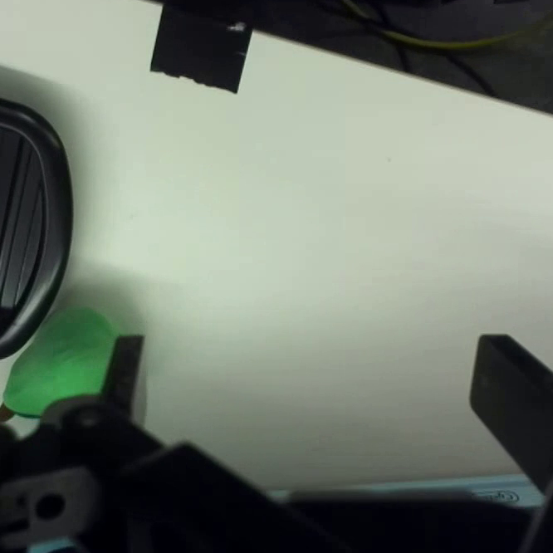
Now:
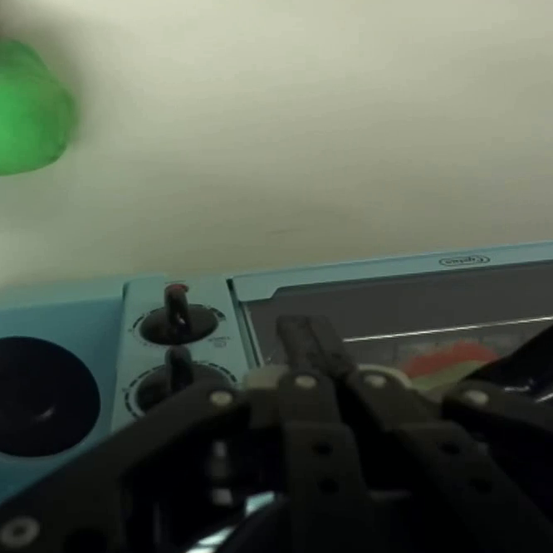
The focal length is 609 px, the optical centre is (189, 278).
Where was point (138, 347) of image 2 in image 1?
out of view
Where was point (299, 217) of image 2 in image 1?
[339, 435]
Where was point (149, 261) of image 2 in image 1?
hidden
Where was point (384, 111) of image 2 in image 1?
[414, 348]
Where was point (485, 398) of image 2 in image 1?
on the gripper
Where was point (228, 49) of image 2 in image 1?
[271, 300]
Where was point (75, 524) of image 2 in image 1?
on the gripper
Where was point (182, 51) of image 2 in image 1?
[230, 302]
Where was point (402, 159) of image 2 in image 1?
[433, 387]
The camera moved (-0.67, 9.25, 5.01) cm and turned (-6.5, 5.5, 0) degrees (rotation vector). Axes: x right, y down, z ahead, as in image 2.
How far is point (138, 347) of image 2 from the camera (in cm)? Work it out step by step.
Same point in image 1: out of view, so can't triangulate
Depth ≈ 27.2 cm
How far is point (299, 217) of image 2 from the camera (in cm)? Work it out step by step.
Same point in image 1: (339, 435)
Lens distortion: small
Corrected for the turn = (339, 435) rotated by (6.5, -5.5, 0) degrees = (276, 361)
Parallax in y = 361 − 217 = 144 px
Pixels from centre = 361 − 278 = 83 px
Depth = (focal length × move down − pixels from centre × move ahead) / parallax = (609 × 9.25 − 83 × 5.01) / 144 = (5633.25 − 415.83) / 144 = 5217.42 / 144 = 36.2 cm
